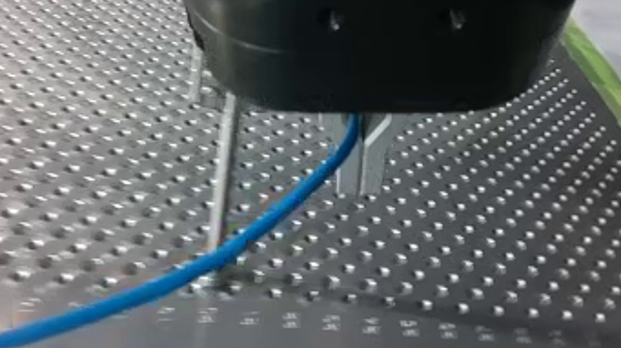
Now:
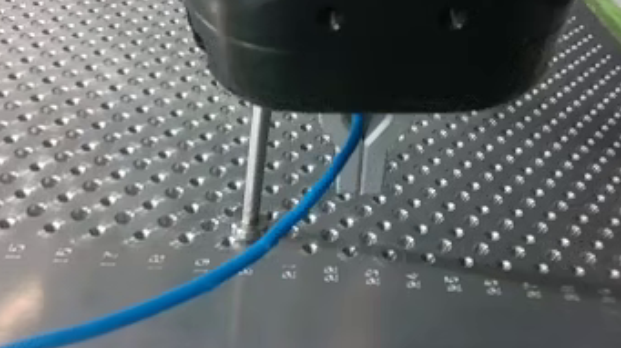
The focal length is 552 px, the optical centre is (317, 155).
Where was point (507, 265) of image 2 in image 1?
[464, 308]
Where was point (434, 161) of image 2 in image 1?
[399, 201]
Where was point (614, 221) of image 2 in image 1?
[570, 261]
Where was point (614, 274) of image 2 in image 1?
[566, 315]
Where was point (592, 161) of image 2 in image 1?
[553, 199]
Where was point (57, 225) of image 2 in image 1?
[22, 273]
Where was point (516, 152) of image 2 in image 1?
[479, 190]
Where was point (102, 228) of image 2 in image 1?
[67, 276]
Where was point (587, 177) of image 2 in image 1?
[546, 216]
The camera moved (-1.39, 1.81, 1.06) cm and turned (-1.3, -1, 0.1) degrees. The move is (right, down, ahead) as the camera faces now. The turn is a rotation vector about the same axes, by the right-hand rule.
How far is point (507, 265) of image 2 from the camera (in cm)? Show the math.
Same point in image 1: (464, 308)
Lens distortion: small
With the camera's turn undone = (464, 308) rotated by (1.3, 1, -0.1) degrees = (474, 295)
Parallax in x = 474 - 507 = -33 px
Pixels from centre = 474 - 317 = 157 px
Depth = (focal length × move right - pixels from centre × move ahead) / parallax = (552 × (-1.39) - 157 × 1.06) / (-33) = (-767.28 - 166.42) / (-33) = -933.7 / (-33) = 28.3 cm
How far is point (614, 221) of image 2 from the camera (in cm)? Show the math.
Same point in image 1: (570, 261)
Lens distortion: small
With the camera's turn undone = (570, 261) rotated by (1.3, 1, -0.1) degrees = (581, 248)
Parallax in x = 581 - 614 = -33 px
Pixels from centre = 581 - 317 = 264 px
Depth = (focal length × move right - pixels from centre × move ahead) / parallax = (552 × (-1.39) - 264 × 1.06) / (-33) = (-767.28 - 279.84) / (-33) = -1047.12 / (-33) = 31.7 cm
